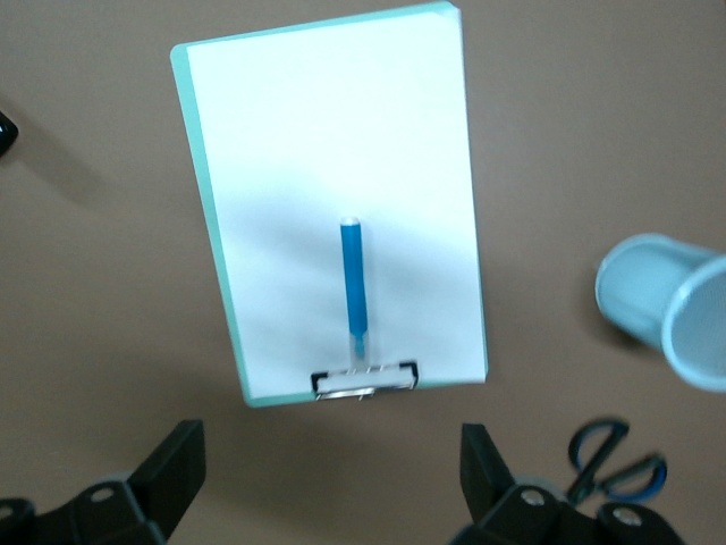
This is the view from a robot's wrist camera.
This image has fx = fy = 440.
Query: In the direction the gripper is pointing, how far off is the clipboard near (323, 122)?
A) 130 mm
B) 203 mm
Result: B)
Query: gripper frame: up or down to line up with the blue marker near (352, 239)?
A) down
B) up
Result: B)
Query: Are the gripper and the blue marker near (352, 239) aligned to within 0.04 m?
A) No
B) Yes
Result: A)
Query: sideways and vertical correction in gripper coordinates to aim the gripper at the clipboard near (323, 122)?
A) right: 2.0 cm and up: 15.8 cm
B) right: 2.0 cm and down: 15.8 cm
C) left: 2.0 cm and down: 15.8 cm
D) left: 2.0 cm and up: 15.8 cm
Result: D)
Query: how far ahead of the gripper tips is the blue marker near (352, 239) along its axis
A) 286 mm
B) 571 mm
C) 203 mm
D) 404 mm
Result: C)
